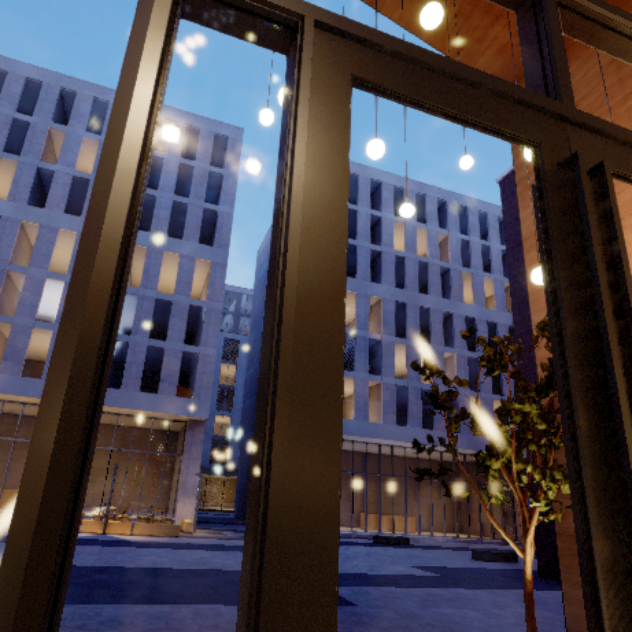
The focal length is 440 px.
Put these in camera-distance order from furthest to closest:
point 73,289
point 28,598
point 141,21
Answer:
1. point 141,21
2. point 73,289
3. point 28,598

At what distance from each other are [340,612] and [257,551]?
8.63 meters

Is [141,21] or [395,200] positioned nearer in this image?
[141,21]

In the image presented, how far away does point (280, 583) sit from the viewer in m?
1.16

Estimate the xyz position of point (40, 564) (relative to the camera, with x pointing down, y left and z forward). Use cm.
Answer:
(59, 66, 94)

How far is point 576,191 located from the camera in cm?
230

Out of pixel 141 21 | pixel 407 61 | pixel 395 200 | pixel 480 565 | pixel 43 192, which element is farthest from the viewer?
pixel 395 200

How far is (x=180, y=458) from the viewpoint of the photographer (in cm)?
2483

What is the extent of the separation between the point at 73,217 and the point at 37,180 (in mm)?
3633

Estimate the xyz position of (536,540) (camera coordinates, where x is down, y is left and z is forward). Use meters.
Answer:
(8.15, -7.86, 15.84)

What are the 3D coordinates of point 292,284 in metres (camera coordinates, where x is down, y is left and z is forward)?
(-0.10, 0.08, 1.48)

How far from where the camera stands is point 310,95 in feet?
6.10

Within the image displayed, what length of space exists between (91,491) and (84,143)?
901 inches

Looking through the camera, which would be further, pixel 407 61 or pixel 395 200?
pixel 395 200

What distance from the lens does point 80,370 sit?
3.71 feet

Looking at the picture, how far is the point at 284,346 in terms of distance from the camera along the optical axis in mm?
1387

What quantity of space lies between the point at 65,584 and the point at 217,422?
186 feet

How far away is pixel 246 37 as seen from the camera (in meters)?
2.03

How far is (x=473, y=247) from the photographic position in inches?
1463

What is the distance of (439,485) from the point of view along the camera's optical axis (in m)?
37.2

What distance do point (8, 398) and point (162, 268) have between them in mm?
12052

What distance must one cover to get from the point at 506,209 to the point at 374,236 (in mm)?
14595

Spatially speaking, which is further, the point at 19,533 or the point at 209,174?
the point at 209,174
